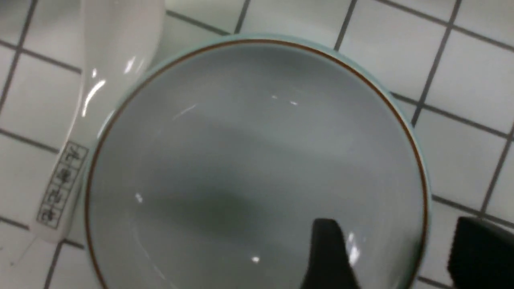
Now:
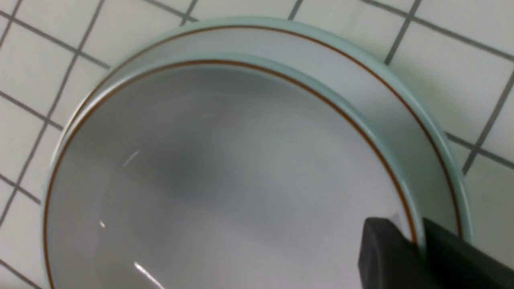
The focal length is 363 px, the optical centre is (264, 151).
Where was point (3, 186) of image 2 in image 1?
out of view
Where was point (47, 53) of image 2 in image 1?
out of view
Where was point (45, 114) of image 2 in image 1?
out of view
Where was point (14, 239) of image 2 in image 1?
out of view
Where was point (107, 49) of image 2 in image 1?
out of view
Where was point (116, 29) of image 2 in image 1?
out of view
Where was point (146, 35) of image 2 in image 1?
out of view
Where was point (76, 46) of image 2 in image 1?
out of view
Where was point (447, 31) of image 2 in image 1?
out of view
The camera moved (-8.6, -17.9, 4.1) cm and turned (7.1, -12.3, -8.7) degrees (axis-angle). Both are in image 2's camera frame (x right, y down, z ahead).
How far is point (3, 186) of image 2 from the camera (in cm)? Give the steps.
Same point in image 1: out of view, so can't triangulate
Estimated depth: about 19.5 cm
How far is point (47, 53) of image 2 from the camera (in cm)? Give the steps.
Same point in image 1: out of view, so can't triangulate
Estimated depth: about 19.3 cm
